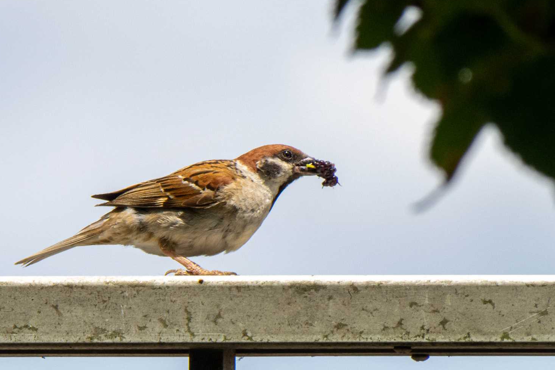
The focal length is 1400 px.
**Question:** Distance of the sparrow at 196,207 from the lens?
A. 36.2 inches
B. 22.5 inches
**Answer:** B

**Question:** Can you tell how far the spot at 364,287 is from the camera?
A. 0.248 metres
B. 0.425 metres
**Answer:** B

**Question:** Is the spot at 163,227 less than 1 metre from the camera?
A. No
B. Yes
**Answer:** B

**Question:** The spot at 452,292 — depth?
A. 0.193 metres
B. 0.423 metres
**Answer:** B

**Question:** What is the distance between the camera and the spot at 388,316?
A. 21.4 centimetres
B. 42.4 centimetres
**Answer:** B

